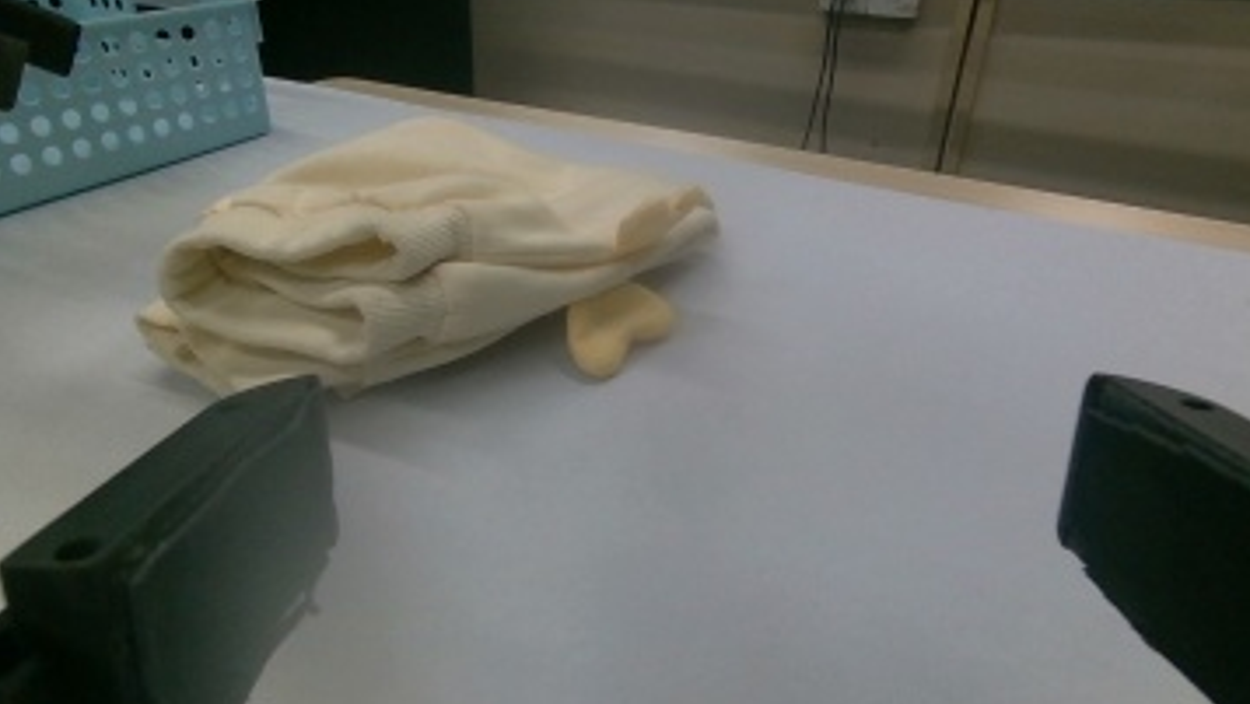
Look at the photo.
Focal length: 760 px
What's the physical length of the cream cloth? Reply in plain English. -> The overall length of the cream cloth works out to 19.3 cm.
Which of these is closer to the viewer: the cream cloth or the basket? Reply in plain English. -> In this photo, of the cream cloth and the basket, the one closer to the camera is the cream cloth.
